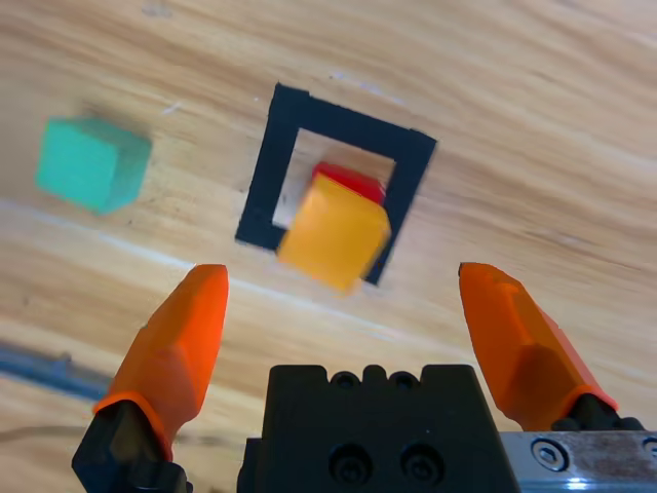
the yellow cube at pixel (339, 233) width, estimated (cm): 4.1
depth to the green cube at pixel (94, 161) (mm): 217
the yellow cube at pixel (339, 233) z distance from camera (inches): 7.1
